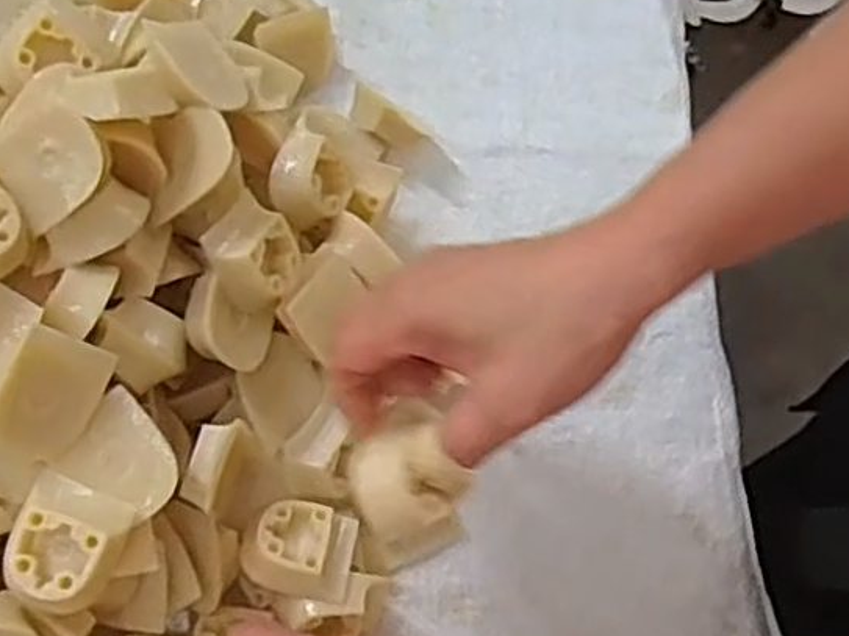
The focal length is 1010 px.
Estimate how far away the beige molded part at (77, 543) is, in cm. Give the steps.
Edges: (91, 489), (34, 607)
Physical size: about 4.7 cm
Size in pixels = sqrt((91 - 34)^2 + (607 - 489)^2) = 131 px
Distance = focal length * physical size / size in pixels = 1010 * 4.7 / 131 = 36.2 cm
